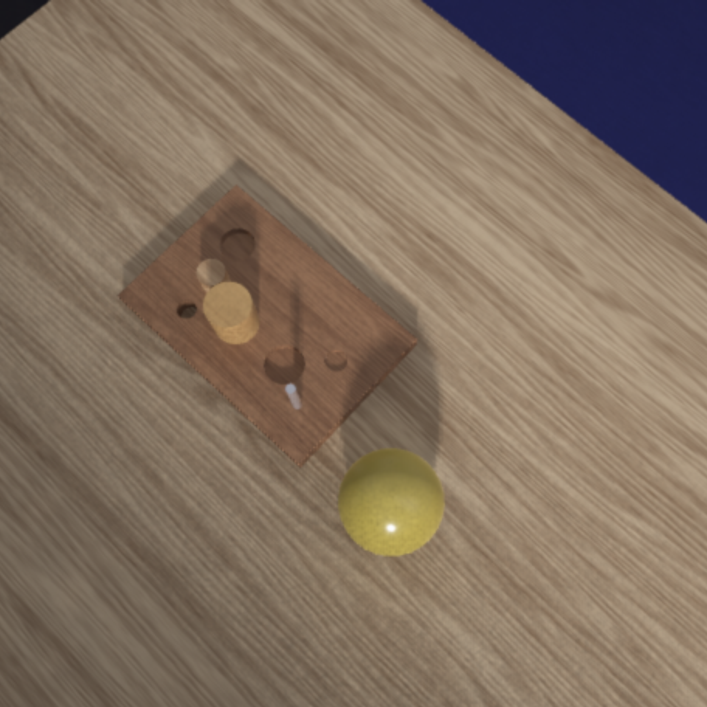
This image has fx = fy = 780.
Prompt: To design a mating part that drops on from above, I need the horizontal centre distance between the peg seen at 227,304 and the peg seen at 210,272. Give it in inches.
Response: 1.4 inches.

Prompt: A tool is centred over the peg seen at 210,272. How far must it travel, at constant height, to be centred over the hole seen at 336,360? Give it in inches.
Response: 4.1 inches.

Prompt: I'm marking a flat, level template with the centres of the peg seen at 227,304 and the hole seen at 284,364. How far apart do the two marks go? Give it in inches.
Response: 1.8 inches.

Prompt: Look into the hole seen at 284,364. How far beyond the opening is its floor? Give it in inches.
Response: 0.3 inches.

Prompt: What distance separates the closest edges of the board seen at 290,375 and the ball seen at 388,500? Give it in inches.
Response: 1.3 inches.

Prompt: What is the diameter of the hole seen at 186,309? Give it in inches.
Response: 0.6 inches.

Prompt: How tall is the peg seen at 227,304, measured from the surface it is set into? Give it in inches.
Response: 1.4 inches.

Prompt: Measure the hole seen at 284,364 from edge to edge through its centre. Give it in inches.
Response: 1.1 inches.

